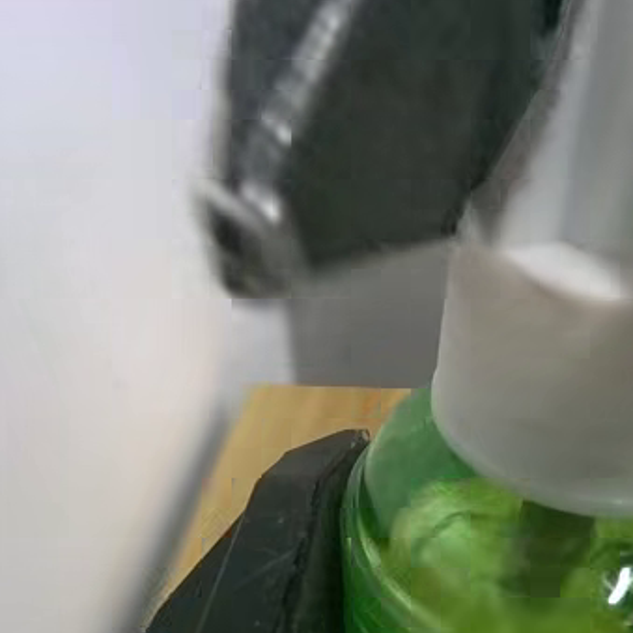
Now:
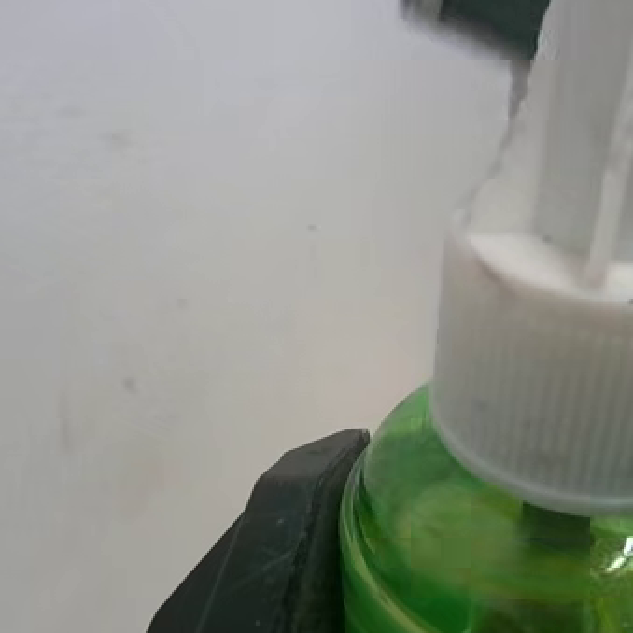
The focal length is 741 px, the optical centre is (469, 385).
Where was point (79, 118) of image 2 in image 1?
out of view
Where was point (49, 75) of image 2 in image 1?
out of view
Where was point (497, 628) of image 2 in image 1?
moved
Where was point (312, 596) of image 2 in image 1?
on the gripper
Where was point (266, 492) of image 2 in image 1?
on the gripper
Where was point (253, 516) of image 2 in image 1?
on the gripper
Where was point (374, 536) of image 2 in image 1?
on the gripper
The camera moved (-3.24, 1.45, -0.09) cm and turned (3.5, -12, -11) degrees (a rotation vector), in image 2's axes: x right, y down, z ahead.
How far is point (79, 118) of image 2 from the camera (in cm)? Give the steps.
In image 1: out of view, so can't triangulate
Depth ≈ 19.1 cm
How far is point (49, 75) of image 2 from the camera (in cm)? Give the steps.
In image 1: out of view, so can't triangulate
Depth ≈ 17.9 cm
